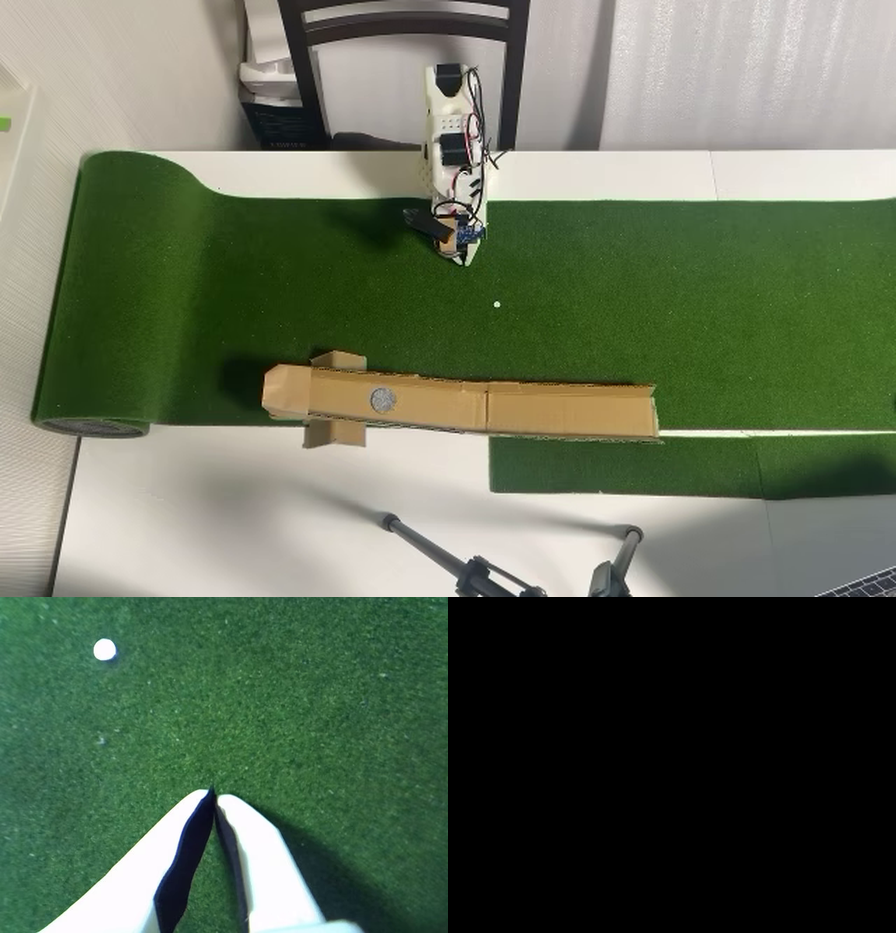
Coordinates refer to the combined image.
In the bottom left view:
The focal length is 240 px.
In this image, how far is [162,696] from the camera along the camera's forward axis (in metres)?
0.103

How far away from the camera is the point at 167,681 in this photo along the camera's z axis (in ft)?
0.335

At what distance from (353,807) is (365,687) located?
0.154 feet

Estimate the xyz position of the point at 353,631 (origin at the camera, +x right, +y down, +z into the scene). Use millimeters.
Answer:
(57, -57, 93)

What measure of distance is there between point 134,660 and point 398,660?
0.104m

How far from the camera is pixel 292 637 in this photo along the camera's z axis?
0.096 metres

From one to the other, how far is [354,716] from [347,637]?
0.030 meters

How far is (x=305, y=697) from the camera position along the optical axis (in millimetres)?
97

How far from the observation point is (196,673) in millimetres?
101

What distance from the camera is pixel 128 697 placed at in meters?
0.104

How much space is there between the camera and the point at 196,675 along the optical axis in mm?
101

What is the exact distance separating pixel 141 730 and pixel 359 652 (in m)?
0.092

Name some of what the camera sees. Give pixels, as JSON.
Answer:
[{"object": "ball", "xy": [104, 649]}]

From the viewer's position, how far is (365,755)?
0.096 metres

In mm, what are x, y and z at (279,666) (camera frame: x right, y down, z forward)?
(30, -46, 97)
